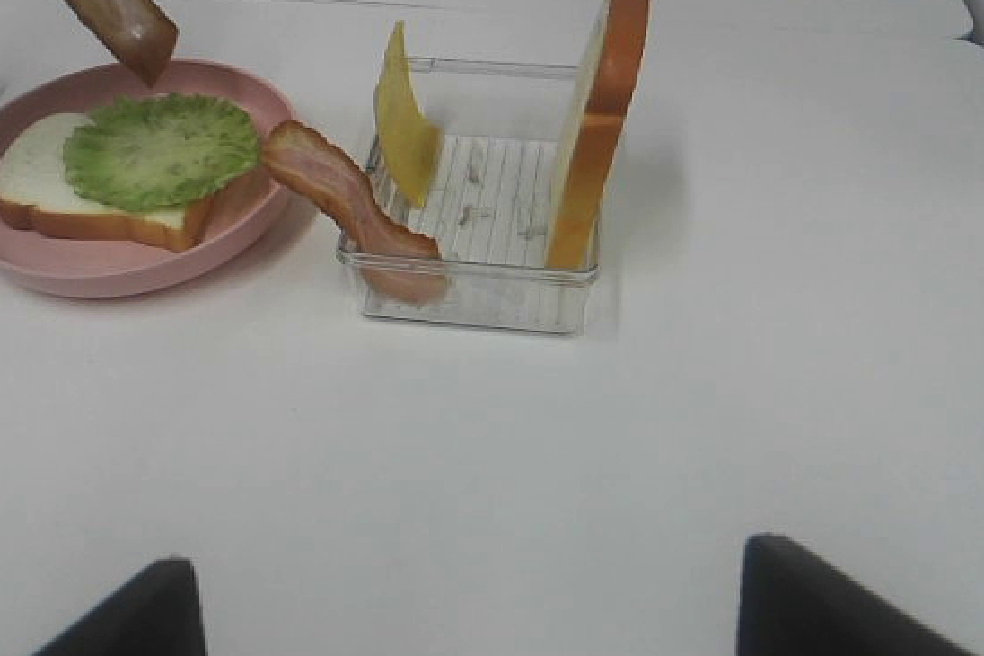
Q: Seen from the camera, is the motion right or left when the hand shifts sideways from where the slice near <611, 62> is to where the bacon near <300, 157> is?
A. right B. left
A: B
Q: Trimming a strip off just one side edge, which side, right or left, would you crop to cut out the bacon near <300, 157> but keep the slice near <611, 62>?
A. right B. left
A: B
